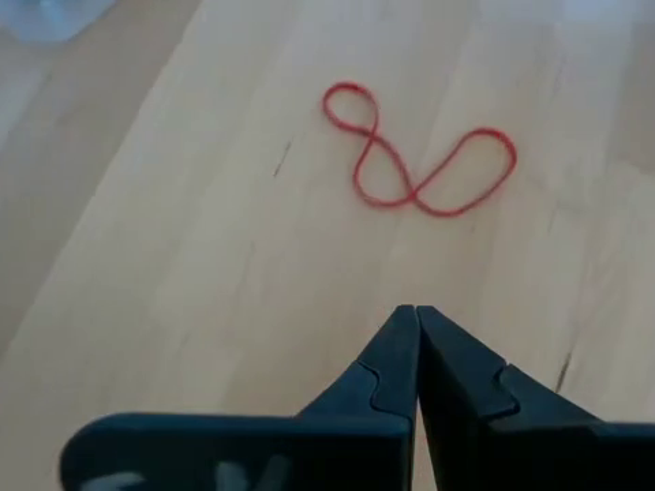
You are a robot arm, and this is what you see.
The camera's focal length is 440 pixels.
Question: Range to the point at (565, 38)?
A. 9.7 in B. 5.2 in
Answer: A.

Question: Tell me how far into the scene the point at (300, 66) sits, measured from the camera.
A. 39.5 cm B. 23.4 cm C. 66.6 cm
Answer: B.

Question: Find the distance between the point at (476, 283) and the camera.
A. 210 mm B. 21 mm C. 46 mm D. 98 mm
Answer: A.

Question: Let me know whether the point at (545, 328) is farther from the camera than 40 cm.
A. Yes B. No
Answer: B.

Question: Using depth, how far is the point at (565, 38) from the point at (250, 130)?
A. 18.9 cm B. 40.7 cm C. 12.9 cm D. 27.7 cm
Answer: A.

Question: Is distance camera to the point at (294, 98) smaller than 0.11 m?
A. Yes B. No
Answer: B.

